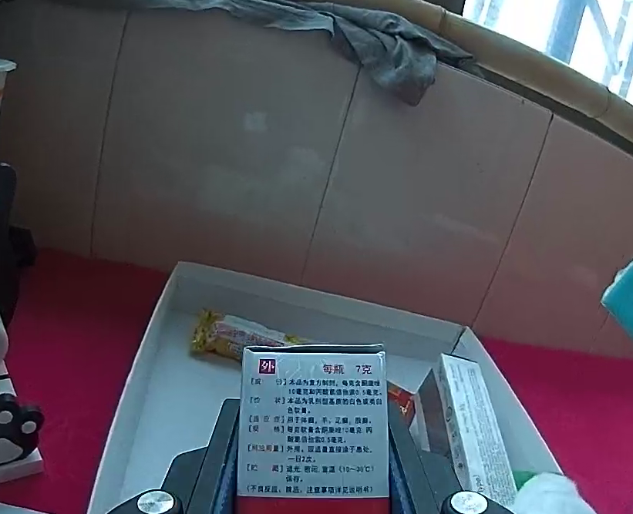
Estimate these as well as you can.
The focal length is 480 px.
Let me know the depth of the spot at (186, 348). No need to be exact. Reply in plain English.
The z-distance from the camera to the spot at (186, 348) is 0.32m.
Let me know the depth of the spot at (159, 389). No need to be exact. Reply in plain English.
The camera sees the spot at (159, 389) at a depth of 0.27m.
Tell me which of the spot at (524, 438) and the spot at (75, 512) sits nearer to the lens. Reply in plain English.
For the spot at (524, 438) versus the spot at (75, 512), closer to the camera is the spot at (75, 512).
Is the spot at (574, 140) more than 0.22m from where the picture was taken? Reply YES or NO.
YES.
